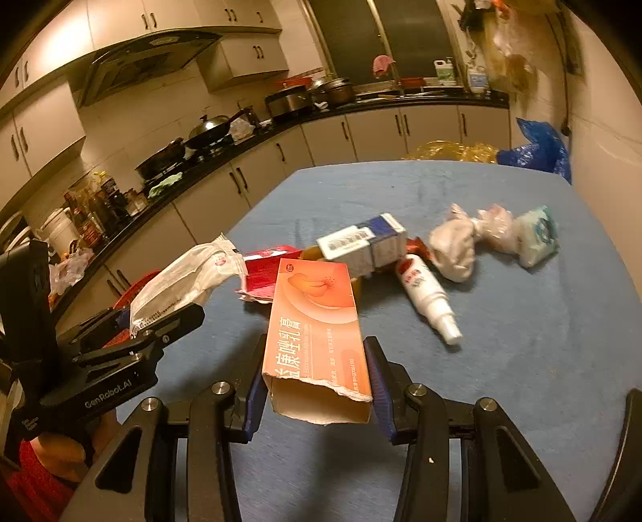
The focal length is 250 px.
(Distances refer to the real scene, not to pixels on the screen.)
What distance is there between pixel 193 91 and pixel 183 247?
4.152 ft

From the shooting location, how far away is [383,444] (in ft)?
0.45

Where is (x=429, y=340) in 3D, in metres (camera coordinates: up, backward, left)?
(-0.054, -0.188, -0.096)

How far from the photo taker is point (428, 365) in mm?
172

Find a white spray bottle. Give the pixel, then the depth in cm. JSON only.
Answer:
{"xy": [425, 297], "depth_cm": 19.4}

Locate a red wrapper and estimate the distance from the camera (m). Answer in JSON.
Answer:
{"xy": [263, 273], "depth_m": 0.283}

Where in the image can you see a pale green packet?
(538,233)

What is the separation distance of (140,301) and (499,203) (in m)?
0.47

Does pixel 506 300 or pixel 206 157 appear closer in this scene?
pixel 506 300

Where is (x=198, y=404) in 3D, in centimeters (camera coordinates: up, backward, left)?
(-4.1, -6.4, 3.8)

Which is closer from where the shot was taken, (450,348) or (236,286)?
(450,348)

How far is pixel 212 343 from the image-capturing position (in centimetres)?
25.4

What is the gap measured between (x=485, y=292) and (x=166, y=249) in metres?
1.04

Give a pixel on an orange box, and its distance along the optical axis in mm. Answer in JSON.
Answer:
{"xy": [317, 337], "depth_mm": 103}

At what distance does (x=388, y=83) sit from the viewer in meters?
1.46

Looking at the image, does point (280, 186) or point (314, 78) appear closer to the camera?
point (280, 186)

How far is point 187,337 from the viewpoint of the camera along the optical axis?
10.71 inches

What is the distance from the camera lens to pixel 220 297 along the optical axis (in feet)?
1.02

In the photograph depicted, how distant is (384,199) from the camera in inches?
14.96

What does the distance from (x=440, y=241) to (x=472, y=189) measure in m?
0.23

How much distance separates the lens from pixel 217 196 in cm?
106.8

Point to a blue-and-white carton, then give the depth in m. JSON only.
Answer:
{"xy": [365, 241], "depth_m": 0.207}
